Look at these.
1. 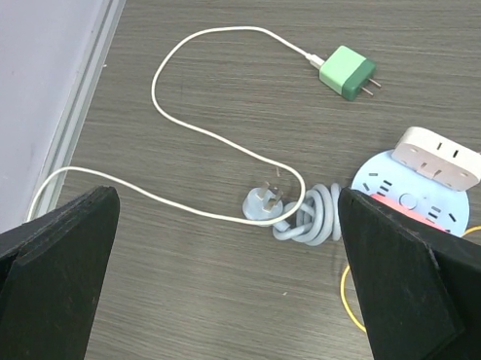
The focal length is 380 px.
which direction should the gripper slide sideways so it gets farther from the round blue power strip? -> Left.
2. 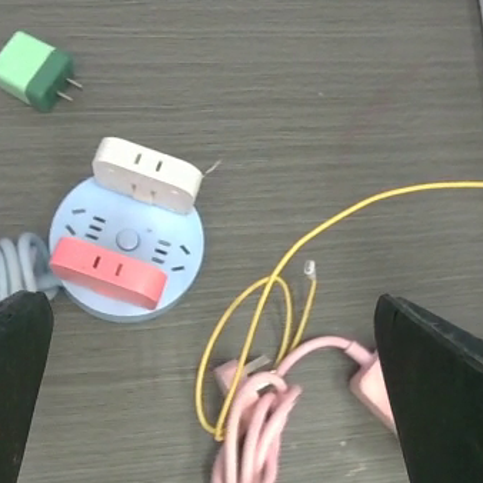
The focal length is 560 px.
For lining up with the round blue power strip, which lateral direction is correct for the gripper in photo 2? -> Left.
